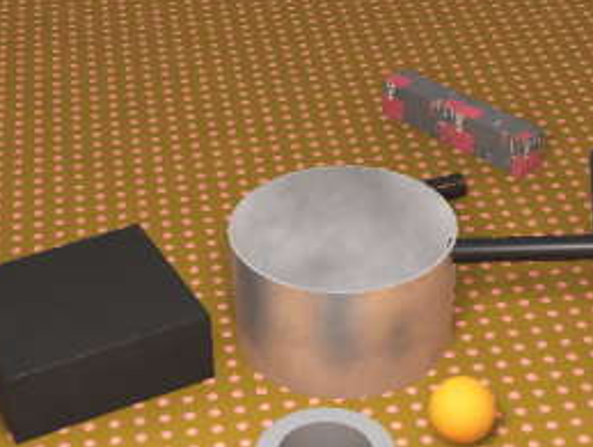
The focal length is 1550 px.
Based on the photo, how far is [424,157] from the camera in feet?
5.471

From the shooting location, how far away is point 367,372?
1.323 m

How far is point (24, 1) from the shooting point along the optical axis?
2018 millimetres

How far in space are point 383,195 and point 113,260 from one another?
0.256 metres

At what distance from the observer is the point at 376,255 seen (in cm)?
147.9

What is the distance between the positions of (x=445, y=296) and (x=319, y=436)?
0.586 ft

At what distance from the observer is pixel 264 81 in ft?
5.967

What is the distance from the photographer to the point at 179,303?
134.1 cm

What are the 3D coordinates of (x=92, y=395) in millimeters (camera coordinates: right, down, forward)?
(-172, 145, 1311)

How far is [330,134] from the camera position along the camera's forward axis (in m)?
1.713

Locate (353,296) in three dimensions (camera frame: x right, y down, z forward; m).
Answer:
(0.047, 0.060, 1.274)

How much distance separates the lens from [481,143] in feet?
5.406

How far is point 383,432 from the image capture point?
1.229 metres

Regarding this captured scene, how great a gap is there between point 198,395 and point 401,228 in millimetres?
255

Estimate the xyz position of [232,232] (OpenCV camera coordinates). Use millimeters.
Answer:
(-56, 8, 1358)
